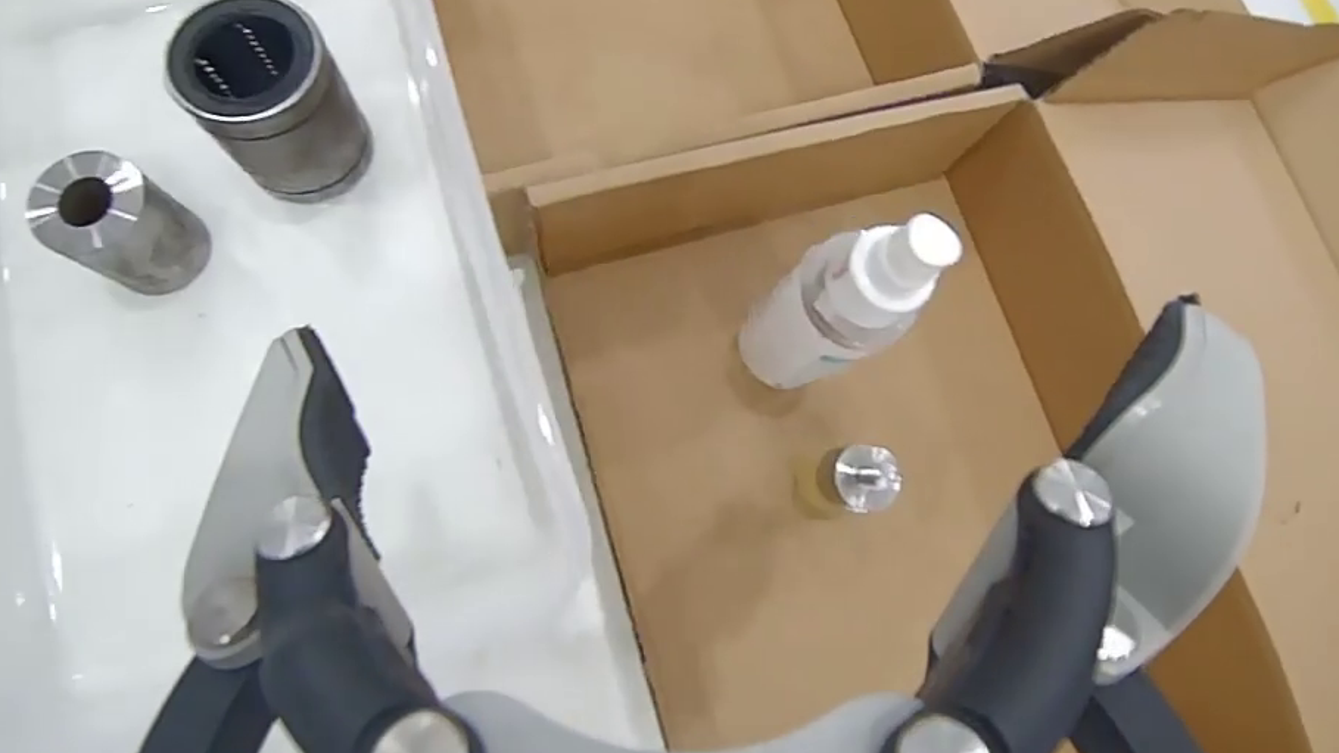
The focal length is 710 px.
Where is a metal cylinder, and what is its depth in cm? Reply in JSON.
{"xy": [249, 67], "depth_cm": 25.4}
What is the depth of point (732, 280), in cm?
31.3
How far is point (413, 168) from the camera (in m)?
0.304
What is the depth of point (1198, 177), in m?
0.330
